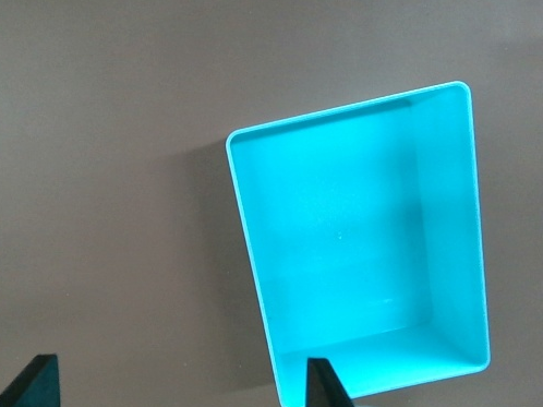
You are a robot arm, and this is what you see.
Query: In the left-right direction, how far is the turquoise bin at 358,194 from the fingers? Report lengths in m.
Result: 0.19 right
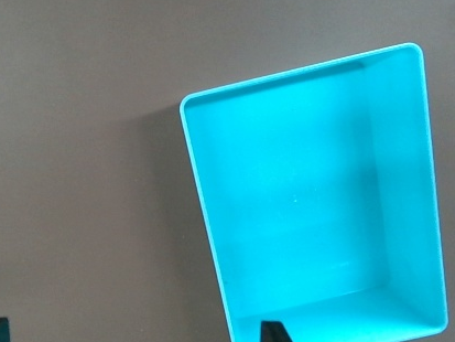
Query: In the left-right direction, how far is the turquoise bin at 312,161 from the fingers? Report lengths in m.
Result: 0.19 right
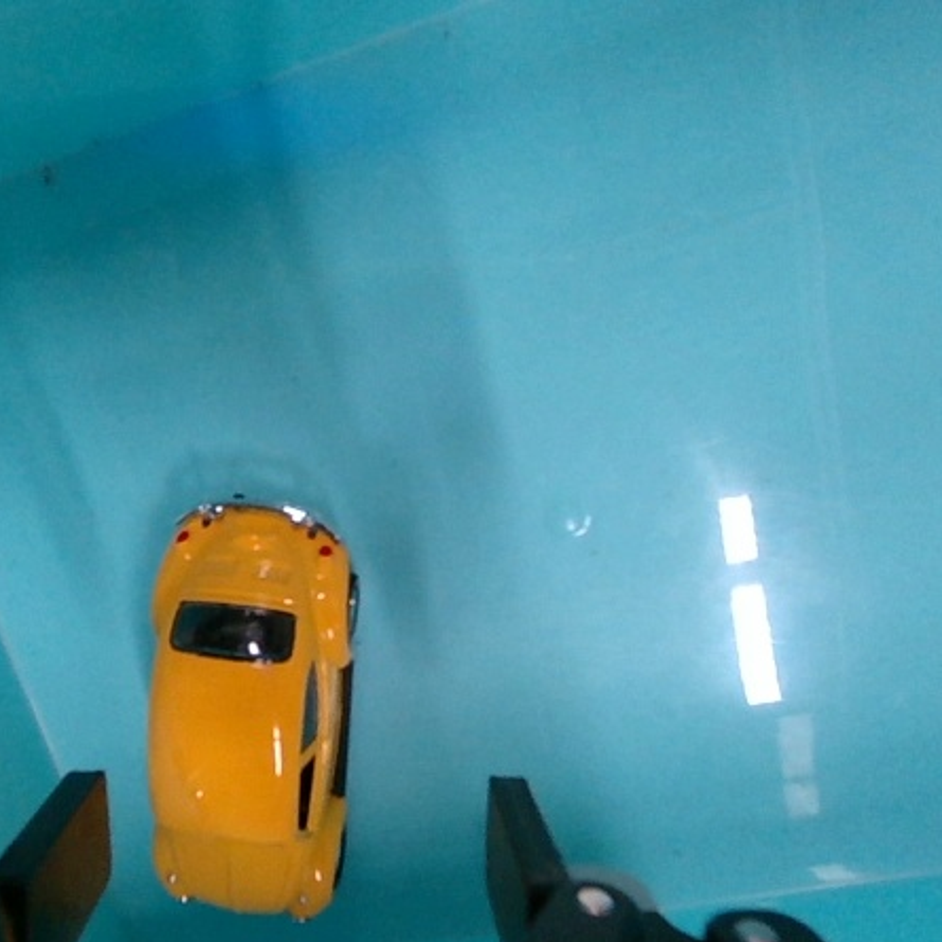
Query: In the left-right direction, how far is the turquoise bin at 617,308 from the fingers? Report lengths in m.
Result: 0.07 right
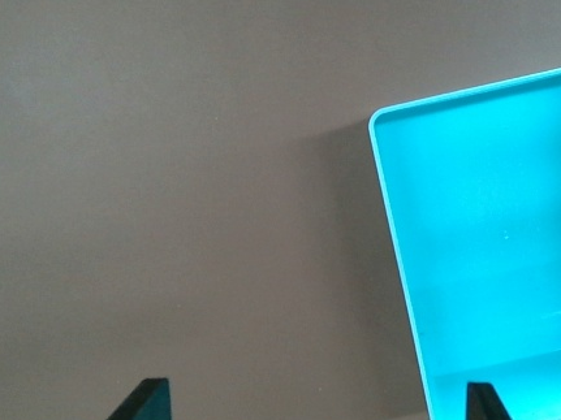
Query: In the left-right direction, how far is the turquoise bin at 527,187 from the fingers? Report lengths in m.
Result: 0.19 right
